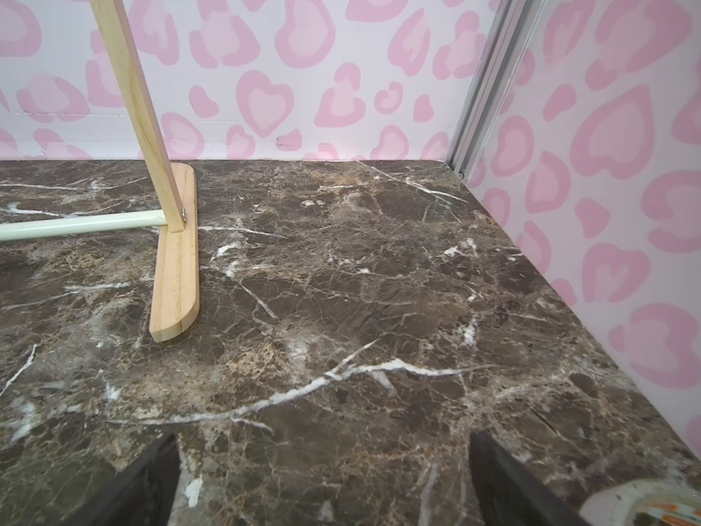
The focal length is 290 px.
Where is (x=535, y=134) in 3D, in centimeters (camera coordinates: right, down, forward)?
(22.0, -14.4, 37.9)

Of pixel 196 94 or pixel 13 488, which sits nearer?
pixel 13 488

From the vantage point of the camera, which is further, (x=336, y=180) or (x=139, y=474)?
(x=336, y=180)

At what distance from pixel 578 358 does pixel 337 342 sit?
0.599 ft

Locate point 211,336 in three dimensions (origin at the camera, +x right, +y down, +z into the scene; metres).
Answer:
(-0.100, 0.050, 0.202)

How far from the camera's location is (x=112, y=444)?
149 millimetres

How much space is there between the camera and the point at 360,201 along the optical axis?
349 millimetres

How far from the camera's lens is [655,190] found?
0.898 feet

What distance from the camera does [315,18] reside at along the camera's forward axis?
0.34 meters

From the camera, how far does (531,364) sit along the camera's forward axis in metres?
0.23

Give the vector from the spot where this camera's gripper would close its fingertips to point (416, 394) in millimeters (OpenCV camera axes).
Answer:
(47, 29, 105)

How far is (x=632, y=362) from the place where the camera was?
29.2cm

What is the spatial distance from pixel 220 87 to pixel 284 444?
382 millimetres

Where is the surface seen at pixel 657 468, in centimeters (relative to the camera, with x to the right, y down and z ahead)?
(17.9, 11.3, 19.2)

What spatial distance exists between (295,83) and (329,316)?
0.979 feet

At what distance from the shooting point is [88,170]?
0.32 m

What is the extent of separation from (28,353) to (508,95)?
548mm

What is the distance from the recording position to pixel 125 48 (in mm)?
168

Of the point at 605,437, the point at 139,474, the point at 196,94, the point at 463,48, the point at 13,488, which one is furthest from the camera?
the point at 463,48

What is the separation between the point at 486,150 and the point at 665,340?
0.29 meters

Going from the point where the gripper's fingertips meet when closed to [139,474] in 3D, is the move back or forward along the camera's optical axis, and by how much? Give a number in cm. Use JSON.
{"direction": "back", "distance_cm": 3.4}

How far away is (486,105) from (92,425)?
51.6 cm

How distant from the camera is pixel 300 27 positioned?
341 mm

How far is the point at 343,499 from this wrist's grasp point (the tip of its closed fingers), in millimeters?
86

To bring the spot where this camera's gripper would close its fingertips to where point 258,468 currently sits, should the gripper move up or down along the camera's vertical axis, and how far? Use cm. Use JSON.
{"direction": "down", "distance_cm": 5.3}

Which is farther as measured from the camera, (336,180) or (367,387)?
(336,180)

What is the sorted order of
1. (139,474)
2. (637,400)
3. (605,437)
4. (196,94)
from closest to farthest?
(139,474)
(605,437)
(637,400)
(196,94)
